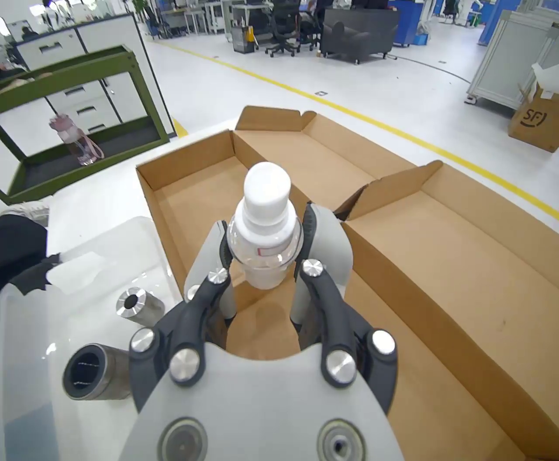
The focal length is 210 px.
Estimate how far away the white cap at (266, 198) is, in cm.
8.2
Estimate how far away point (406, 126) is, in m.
1.609
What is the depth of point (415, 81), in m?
2.183
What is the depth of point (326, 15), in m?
2.535
